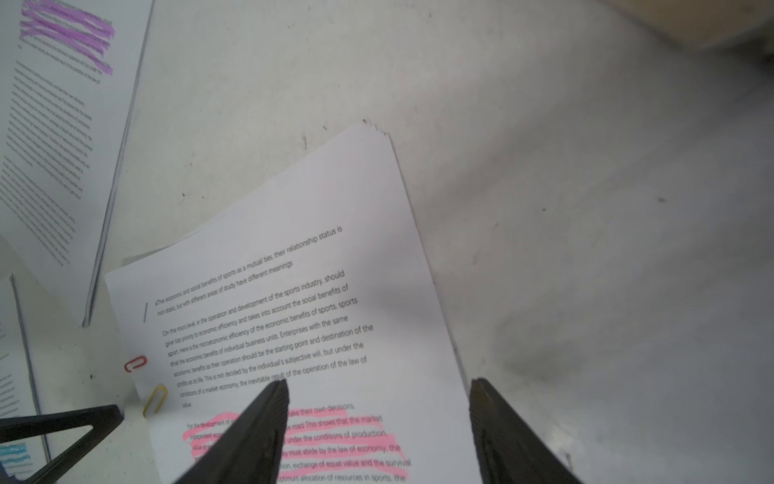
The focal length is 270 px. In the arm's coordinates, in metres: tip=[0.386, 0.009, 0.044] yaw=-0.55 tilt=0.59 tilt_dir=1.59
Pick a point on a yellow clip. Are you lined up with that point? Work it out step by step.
Yellow clip: at (159, 387)
Spot straight below the gripper: (398, 365)
Offset right in the image ≈ -0.169 m
Offset up in the image ≈ -0.040 m
Image right, in the arm's axes = (cos(yaw), sin(yaw)) = (cos(-0.55), sin(-0.55)) = (0.853, -0.523)
Image up, in the arm's axes = (-sin(yaw), cos(yaw)) = (0.523, 0.853)
Move = offset right × image right + offset up × image up = -0.169 × (0.853, -0.523) + (-0.040) × (0.523, 0.853) = (-0.165, 0.054) m
New position = tip + move = (0.386, 0.009) + (-0.165, 0.054) = (0.221, 0.063) m
Length of the move = √((-0.165)² + 0.054²) = 0.174 m
Lined up (within 0.02 m)? 0.174 ≥ 0.02, so no
